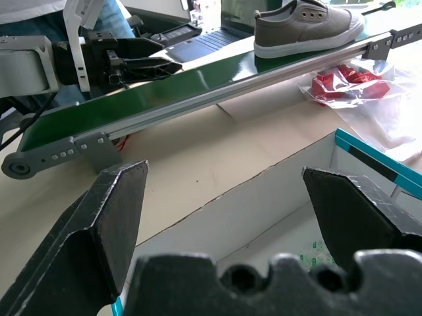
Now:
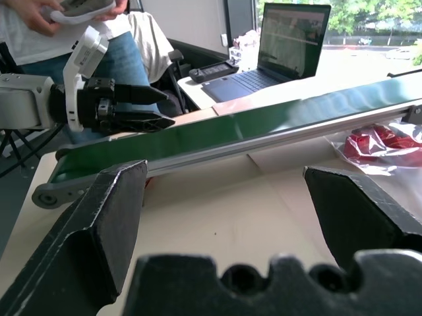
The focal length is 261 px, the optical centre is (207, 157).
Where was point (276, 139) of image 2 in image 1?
[247, 85]
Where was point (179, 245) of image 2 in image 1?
[164, 195]
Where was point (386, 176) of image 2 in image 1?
[350, 108]
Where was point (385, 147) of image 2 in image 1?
[348, 83]
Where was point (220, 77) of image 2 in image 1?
[184, 40]
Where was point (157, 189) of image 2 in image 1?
[135, 149]
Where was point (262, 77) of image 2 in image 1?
[227, 36]
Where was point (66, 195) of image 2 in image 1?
[40, 163]
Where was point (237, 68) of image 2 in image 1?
[200, 29]
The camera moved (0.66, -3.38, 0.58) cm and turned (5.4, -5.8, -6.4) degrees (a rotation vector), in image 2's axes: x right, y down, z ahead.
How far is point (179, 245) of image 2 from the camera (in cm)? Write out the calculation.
Same point in image 1: (164, 195)
Lens distortion: small
Corrected for the turn = (164, 195) rotated by (-5.4, 5.8, 6.4) degrees = (185, 216)
Shift in y = 216 − 245 = -29 px
Pixels from centre = 216 − 157 = 59 px
Depth = (focal length × move down − pixels from centre × move ahead) / shift = (261 × (-3.38) − 59 × 0.58) / (-29) = (-882.18 − 34.22) / (-29) = -916.4 / (-29) = 31.6 cm
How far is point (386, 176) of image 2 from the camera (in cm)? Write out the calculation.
Same point in image 1: (350, 108)
Lens distortion: small
Corrected for the turn = (350, 108) rotated by (-5.4, 5.8, 6.4) degrees = (388, 149)
Shift in y = 149 − 176 = -27 px
Pixels from centre = 149 − 157 = -8 px
Depth = (focal length × move down − pixels from centre × move ahead) / shift = (261 × (-3.38) − (-8) × 0.58) / (-27) = (-882.18 − (-4.64)) / (-27) = -877.54 / (-27) = 32.5 cm
